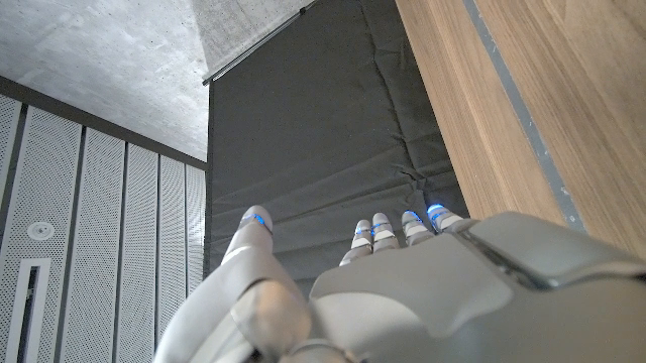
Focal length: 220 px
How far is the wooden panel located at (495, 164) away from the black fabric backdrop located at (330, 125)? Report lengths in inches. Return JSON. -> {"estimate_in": 20.3}
